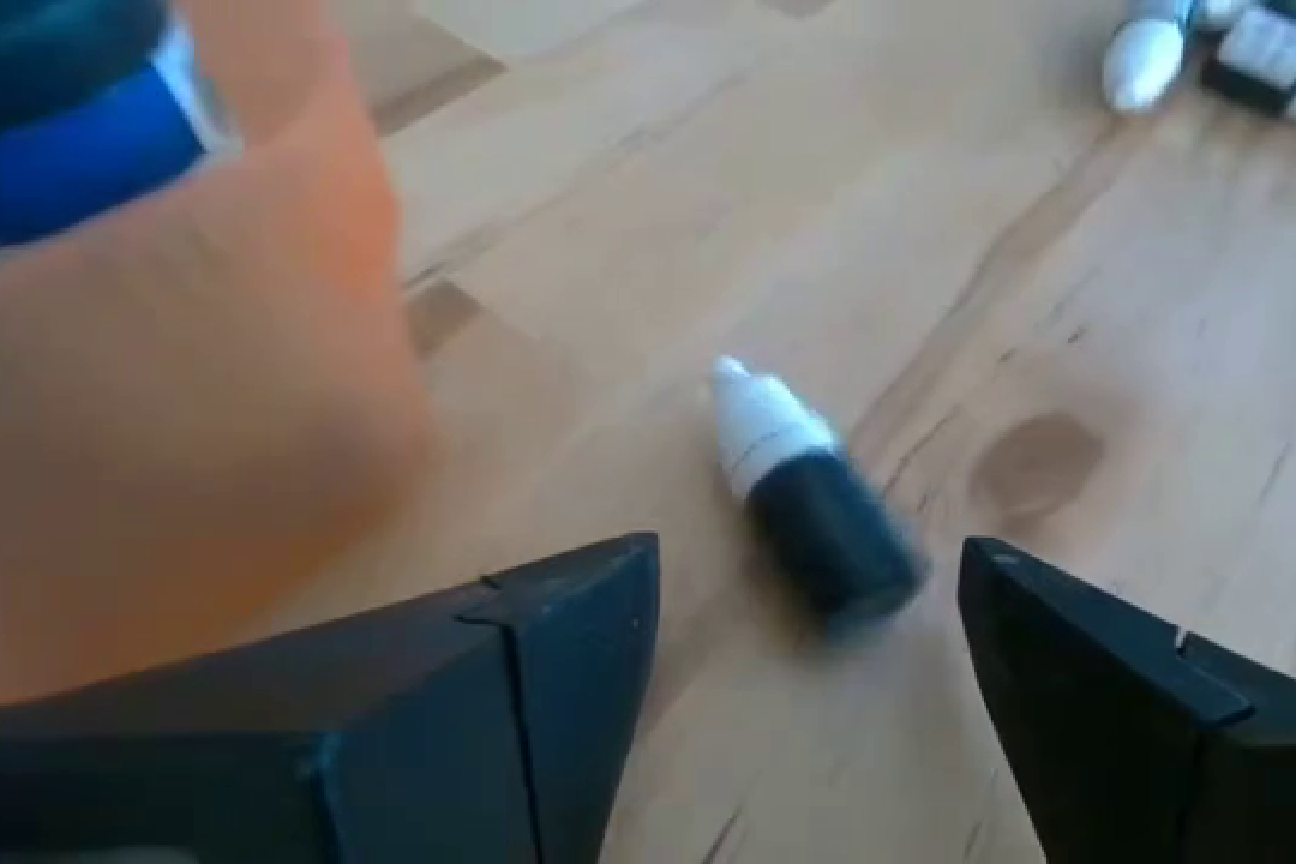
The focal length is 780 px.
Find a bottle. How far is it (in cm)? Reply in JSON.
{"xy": [846, 555], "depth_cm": 11.0}
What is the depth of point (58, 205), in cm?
6.7
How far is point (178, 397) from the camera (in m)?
0.08
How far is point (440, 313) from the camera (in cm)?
14.8
